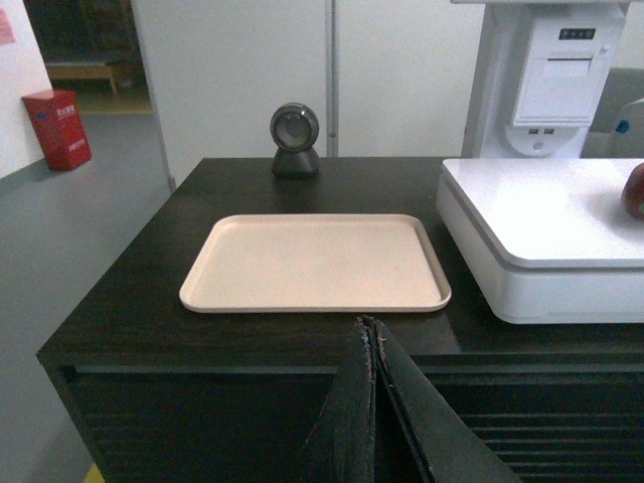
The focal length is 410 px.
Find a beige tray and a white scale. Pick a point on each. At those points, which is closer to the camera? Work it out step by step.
Beige tray: at (260, 262), depth ≈ 53.2 cm
White scale: at (537, 90), depth ≈ 59.2 cm
Depths: 53.2 < 59.2
Closer: beige tray
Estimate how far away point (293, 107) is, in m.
0.750
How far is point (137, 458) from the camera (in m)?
0.455
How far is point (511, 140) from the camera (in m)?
0.651
